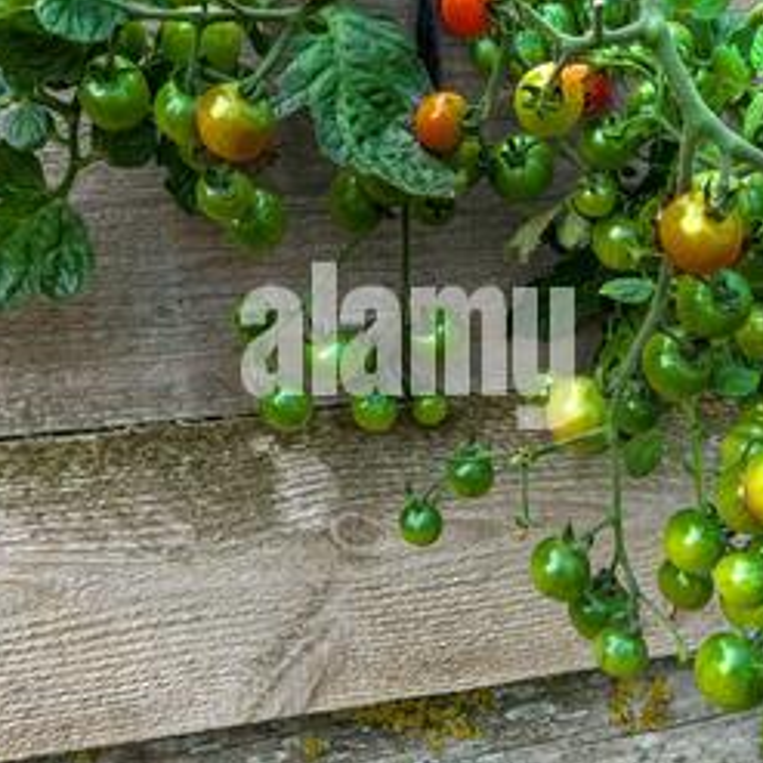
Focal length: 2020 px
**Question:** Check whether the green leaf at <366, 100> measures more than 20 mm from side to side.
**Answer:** yes

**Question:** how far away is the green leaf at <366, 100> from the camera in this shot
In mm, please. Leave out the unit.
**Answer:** 614

